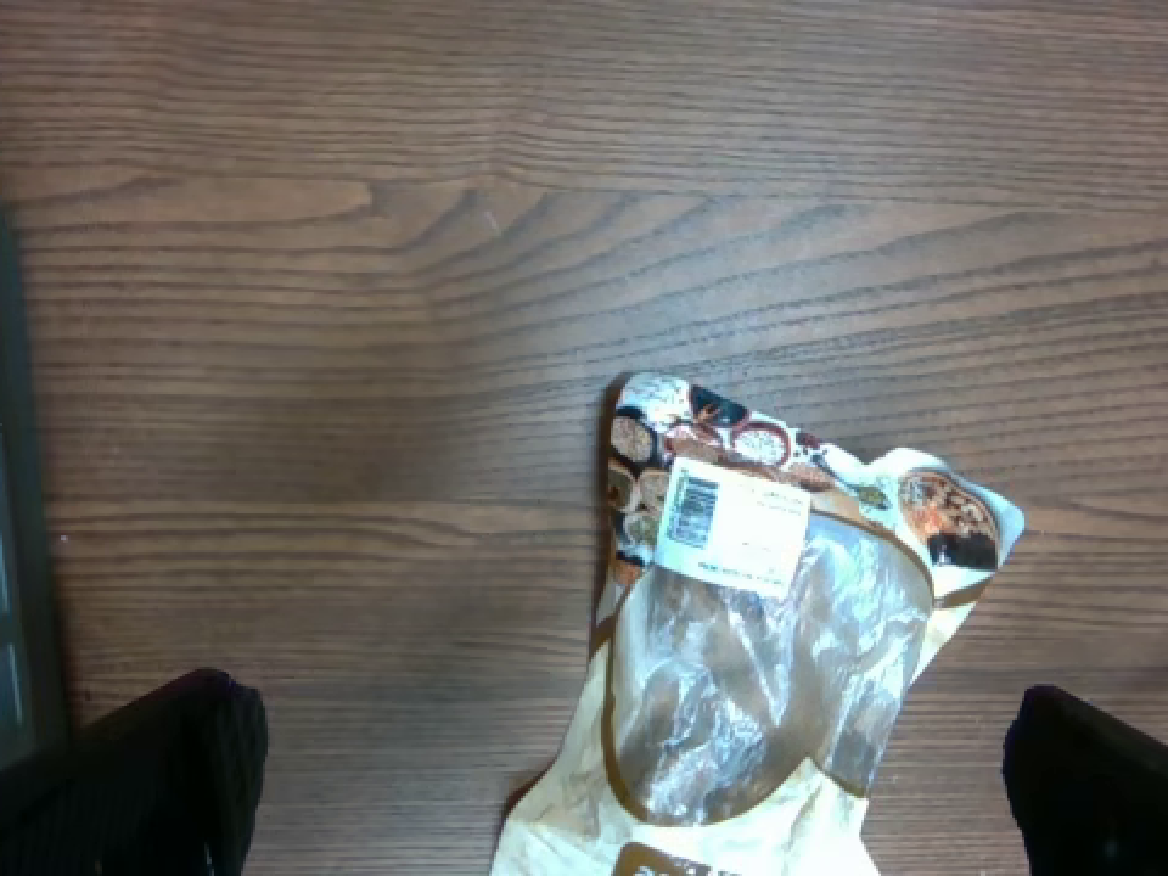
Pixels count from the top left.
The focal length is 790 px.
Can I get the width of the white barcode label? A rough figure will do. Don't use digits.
Five centimetres
